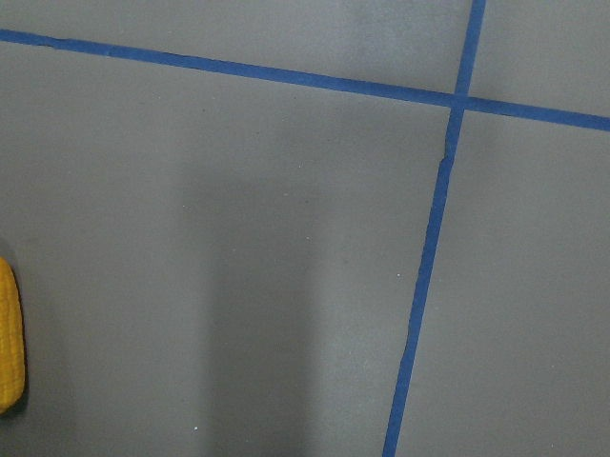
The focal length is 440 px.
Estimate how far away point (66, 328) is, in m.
0.38
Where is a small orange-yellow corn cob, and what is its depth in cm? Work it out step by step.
Position in the image: (11, 326)
Endpoints: (12, 274), (12, 404)
Span in pixels = 404 − 274 = 130 px
Real span ≈ 10.8 cm
Distance from the camera = focal length × real span ÷ span in pixels = 440 × 10.8 ÷ 130 = 36.6 cm
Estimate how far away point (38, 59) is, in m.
0.37
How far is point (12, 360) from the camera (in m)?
0.37
